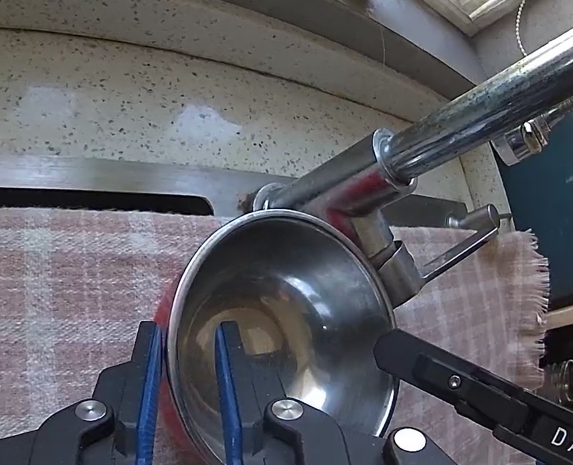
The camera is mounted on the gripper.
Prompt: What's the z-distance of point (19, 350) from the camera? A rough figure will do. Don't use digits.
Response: one hundred twenty-six millimetres

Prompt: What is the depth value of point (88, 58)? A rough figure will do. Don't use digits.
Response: two hundred seventeen millimetres

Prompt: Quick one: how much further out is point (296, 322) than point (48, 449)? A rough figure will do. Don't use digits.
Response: one hundred thirty-one millimetres

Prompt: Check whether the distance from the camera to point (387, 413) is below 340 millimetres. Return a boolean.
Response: true

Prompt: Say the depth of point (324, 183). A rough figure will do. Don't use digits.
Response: two hundred eleven millimetres

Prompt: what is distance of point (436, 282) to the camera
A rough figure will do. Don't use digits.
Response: three hundred twenty-four millimetres

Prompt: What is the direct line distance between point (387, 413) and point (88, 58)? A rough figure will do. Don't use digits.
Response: two hundred sixty-three millimetres

